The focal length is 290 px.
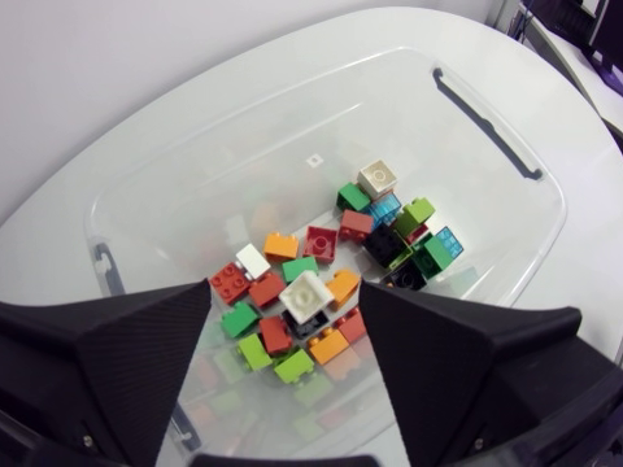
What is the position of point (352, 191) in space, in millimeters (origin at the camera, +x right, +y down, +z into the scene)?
(44, -44, 309)

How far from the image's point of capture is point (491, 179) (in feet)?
0.712

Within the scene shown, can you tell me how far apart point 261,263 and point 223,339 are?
8.3 centimetres

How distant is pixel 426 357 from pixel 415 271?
0.233m

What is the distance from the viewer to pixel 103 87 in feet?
1.060

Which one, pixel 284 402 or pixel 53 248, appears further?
pixel 53 248

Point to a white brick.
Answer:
(305, 299)

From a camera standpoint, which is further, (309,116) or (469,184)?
(469,184)

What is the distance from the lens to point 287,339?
9.90 inches

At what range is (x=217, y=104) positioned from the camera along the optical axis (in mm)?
399

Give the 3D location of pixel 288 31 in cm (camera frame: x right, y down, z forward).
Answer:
(-3.8, -40.7, 49.4)

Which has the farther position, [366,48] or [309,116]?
[366,48]

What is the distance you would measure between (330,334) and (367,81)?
0.218m

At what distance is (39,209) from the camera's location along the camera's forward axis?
0.319 metres

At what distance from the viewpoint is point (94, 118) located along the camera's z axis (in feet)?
1.149

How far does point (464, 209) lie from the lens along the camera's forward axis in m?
0.267

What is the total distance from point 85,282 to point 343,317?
31.4 centimetres

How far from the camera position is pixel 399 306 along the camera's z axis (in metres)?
0.080
